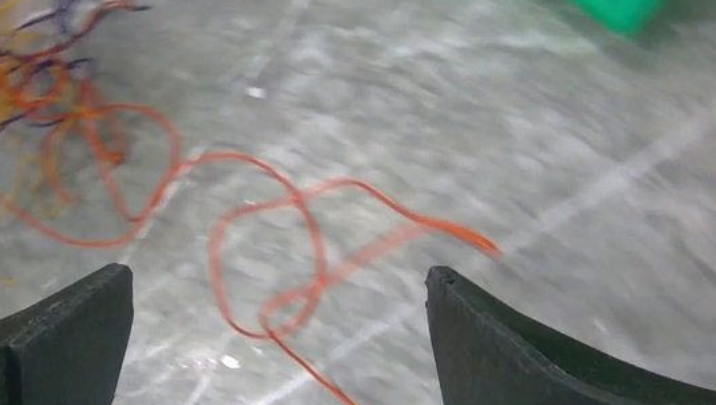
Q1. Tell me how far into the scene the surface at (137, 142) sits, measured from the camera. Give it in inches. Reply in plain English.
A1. Along the camera's viewing axis, the surface at (137, 142) is 12.8 inches out.

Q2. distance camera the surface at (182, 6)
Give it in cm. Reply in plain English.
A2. The range from the camera to the surface at (182, 6) is 33.8 centimeters.

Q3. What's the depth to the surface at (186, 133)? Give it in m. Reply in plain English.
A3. Seen from the camera, the surface at (186, 133) lies at a depth of 0.321 meters.

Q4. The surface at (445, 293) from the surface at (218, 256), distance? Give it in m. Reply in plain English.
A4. The surface at (218, 256) lies at a distance from the surface at (445, 293) of about 0.195 meters.

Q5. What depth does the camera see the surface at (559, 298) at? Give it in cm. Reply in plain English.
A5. The estimated depth of the surface at (559, 298) from the camera is 26.6 centimeters.

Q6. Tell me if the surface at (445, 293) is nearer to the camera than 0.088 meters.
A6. No.

